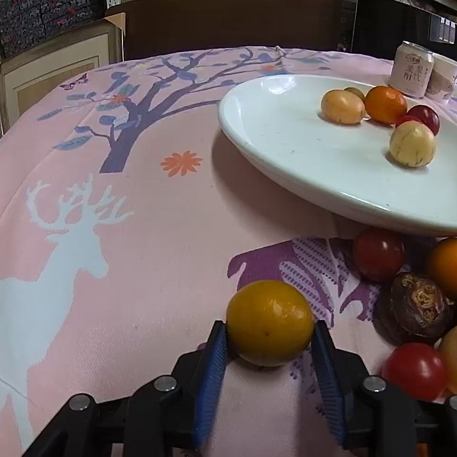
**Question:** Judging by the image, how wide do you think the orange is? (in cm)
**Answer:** 3.5 cm wide.

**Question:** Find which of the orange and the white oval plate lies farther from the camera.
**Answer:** I think the white oval plate.

